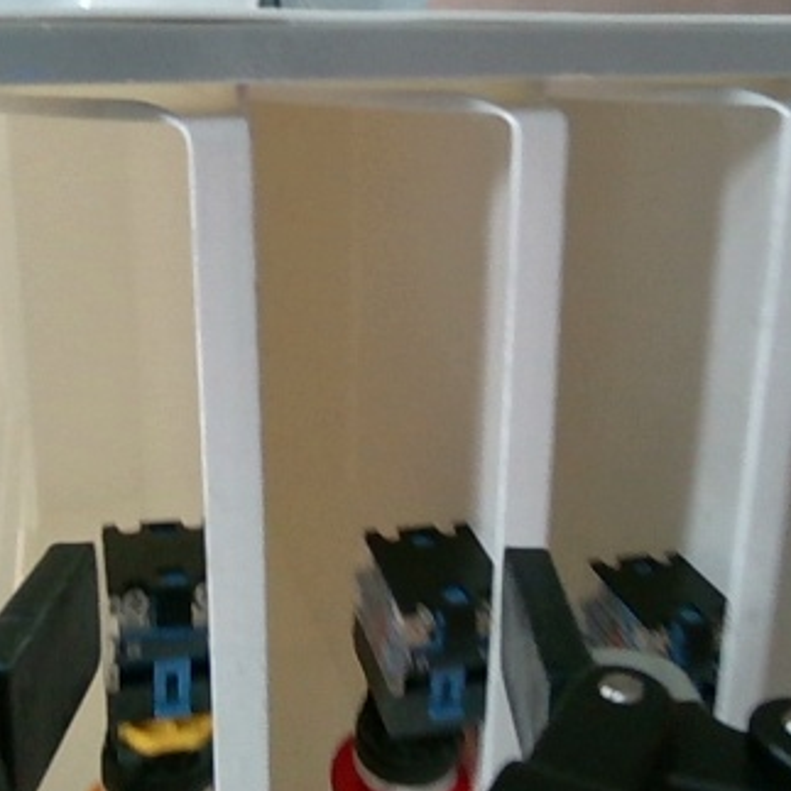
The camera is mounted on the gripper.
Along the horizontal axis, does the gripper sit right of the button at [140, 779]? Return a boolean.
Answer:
true
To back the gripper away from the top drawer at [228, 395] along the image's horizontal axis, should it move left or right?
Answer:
right
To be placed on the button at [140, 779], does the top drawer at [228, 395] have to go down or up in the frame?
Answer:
down
